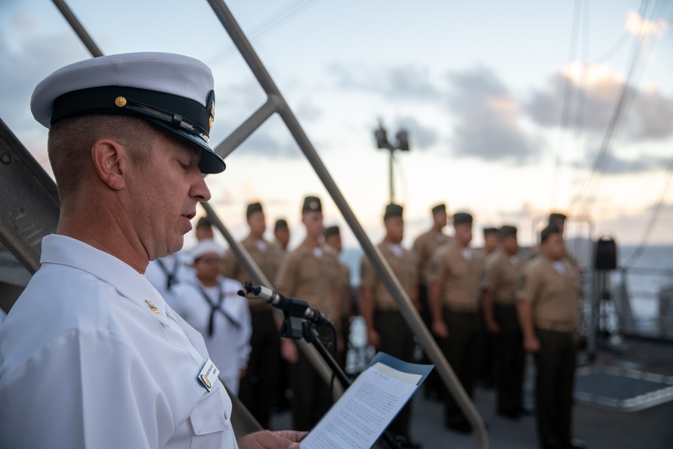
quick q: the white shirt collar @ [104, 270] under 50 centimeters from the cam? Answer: No
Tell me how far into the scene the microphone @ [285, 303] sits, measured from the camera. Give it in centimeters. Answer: 159.3 centimeters
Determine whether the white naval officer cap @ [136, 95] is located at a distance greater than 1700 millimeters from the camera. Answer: No
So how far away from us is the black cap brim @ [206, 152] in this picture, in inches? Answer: 50.0 inches
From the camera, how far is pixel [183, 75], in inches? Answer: 50.3 inches
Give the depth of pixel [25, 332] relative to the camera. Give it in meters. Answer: 1.064 meters
